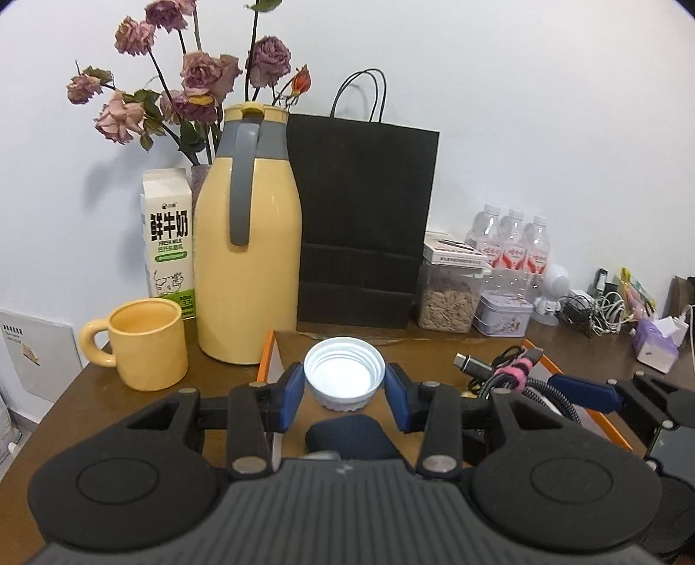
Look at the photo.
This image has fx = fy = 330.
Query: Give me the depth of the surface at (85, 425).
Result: 9 inches.
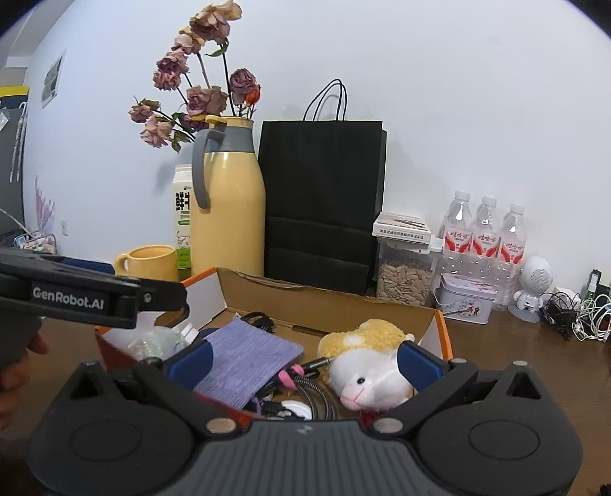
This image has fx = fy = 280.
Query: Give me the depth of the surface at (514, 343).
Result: 15 inches.
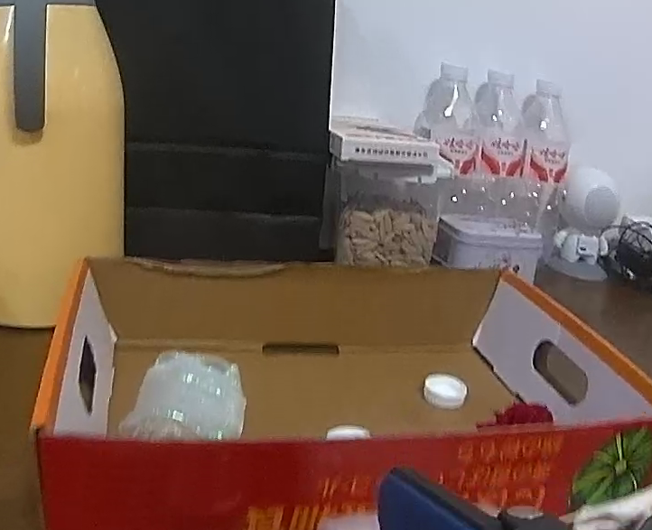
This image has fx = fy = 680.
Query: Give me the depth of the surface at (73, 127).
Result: 18 inches.
